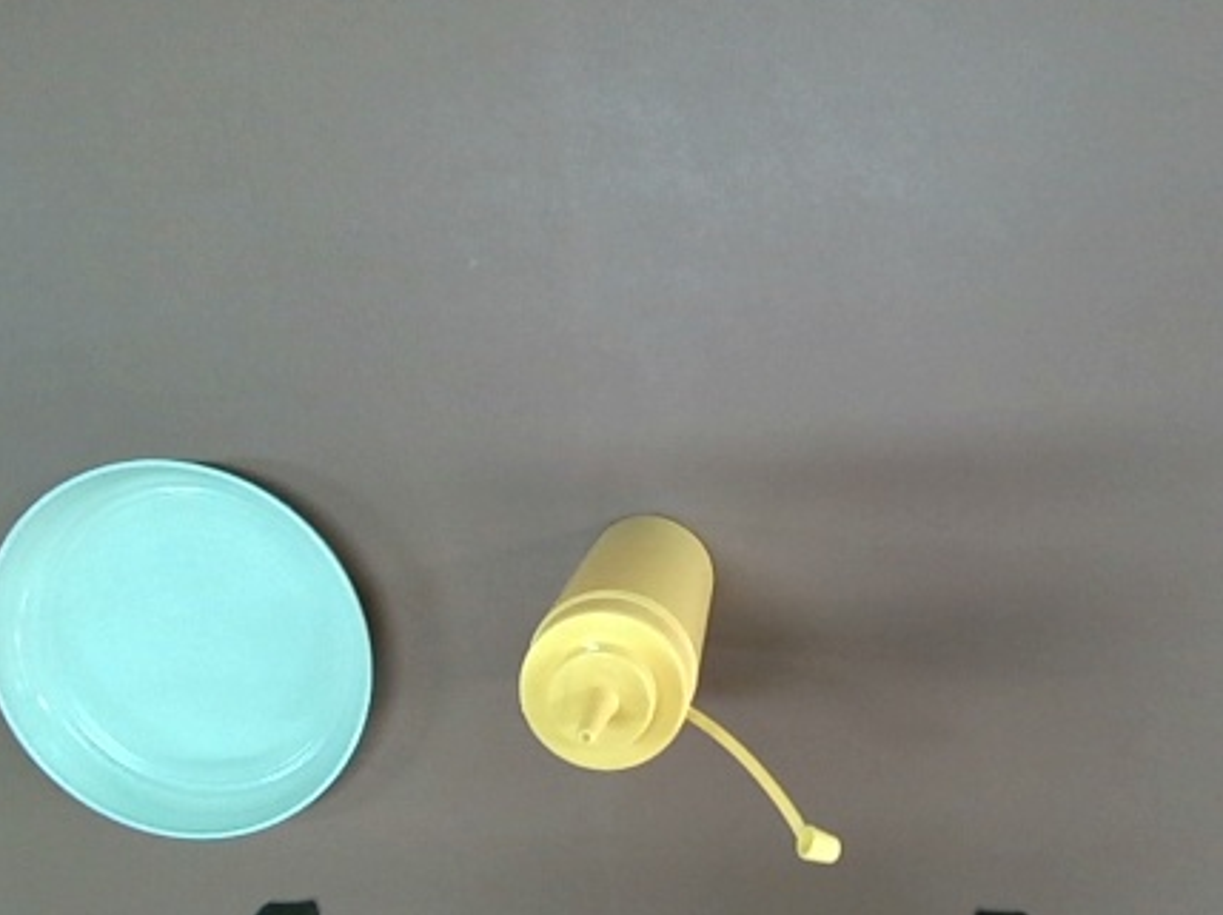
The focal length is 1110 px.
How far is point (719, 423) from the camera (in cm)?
53.8
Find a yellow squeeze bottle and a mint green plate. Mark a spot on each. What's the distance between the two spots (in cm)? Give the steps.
Yellow squeeze bottle: at (620, 648), depth ≈ 39.1 cm
Mint green plate: at (175, 634), depth ≈ 56.6 cm
Difference in the image plane ≈ 24.8 cm
Depth difference = 56.6 − 39.1 = 17.5 cm
Distance = √(difference in the image plane² + depth difference²) = √(24.8² + 17.5²) = 30.4 cm
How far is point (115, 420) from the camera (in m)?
0.550
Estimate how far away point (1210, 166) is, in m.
0.504
